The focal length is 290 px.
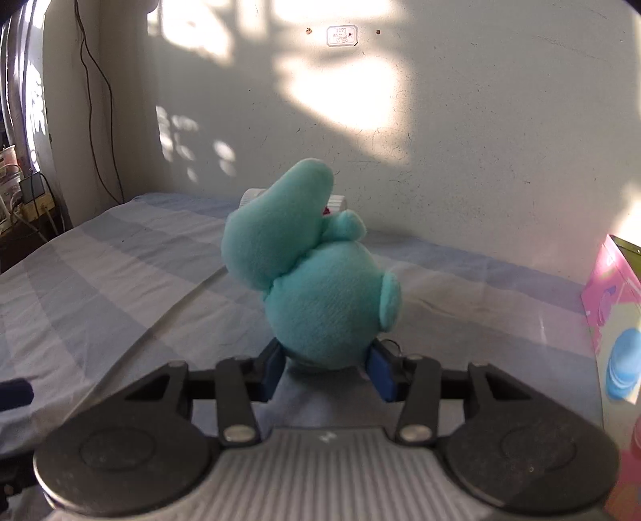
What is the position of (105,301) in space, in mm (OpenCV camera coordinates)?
(-207, 24, 220)

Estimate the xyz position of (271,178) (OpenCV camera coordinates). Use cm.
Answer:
(-7.4, -12.9, 37.7)

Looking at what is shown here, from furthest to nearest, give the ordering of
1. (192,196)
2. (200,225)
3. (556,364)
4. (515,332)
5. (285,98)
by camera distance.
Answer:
(192,196) > (200,225) > (285,98) > (515,332) > (556,364)

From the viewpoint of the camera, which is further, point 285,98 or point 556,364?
point 285,98

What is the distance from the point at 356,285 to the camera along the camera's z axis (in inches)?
4.68

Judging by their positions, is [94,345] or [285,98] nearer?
[94,345]

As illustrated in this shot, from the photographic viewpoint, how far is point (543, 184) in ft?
0.746

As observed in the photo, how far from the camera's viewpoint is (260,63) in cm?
29.1

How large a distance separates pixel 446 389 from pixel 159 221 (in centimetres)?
41.8

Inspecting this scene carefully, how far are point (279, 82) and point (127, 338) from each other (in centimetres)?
31.2

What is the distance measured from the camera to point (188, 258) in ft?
0.923

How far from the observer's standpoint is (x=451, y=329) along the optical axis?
0.195 meters

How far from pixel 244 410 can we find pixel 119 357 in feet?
0.544

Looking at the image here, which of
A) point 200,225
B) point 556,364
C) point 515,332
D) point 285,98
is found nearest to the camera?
point 556,364

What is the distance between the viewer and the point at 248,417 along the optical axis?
0.207 ft

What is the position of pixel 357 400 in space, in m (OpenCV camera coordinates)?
(0.016, 0.067, 0.150)

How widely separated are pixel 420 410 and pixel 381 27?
31.8cm

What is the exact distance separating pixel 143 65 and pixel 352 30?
0.398 meters

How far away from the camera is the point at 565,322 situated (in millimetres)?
193

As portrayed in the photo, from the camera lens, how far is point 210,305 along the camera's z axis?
0.218 meters

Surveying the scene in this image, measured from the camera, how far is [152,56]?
34.1 cm

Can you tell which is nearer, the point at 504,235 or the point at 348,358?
the point at 348,358

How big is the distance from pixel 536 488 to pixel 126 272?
342mm
